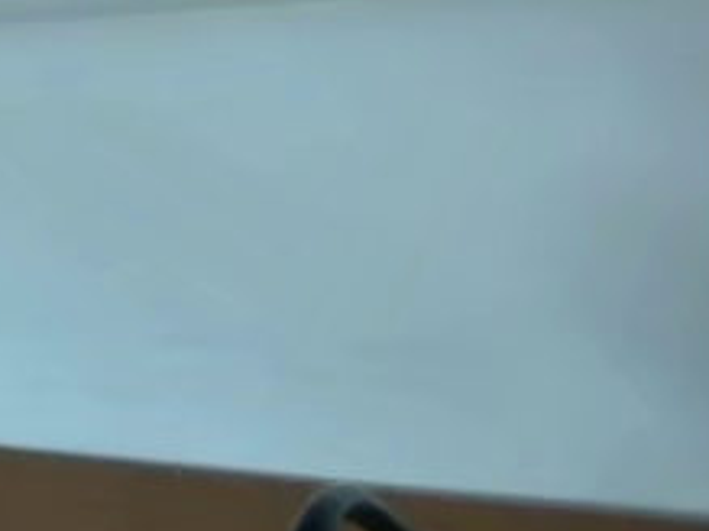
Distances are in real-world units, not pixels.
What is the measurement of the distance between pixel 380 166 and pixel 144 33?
0.373ft

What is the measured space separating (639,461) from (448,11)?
292 mm

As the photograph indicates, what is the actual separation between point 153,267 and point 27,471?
0.863 feet

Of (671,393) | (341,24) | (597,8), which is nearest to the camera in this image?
(597,8)

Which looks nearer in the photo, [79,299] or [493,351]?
[493,351]

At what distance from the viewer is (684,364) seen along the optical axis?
0.504m

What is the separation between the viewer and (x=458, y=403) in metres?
0.572

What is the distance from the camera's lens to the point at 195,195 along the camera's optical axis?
493mm

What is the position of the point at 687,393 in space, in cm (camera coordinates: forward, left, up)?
(52.0, -16.0, -6.2)

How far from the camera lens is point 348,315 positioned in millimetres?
534

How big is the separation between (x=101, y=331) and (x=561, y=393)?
0.852 feet

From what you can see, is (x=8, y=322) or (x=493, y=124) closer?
(x=493, y=124)

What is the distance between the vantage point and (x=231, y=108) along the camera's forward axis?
44.9 cm

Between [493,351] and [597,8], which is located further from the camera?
[493,351]

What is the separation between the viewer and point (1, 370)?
66.0 cm

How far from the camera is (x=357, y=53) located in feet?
1.366

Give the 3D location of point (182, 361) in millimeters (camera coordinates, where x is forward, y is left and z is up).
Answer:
(602, 100, -55)

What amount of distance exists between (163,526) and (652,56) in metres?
0.439

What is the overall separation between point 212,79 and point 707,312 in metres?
0.239

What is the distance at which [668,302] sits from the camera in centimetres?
47.7

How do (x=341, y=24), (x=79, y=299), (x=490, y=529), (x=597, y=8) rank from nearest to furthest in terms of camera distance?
(x=597, y=8), (x=341, y=24), (x=79, y=299), (x=490, y=529)

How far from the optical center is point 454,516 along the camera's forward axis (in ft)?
2.084

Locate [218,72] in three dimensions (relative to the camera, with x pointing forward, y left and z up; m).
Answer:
(0.438, 0.057, 0.080)
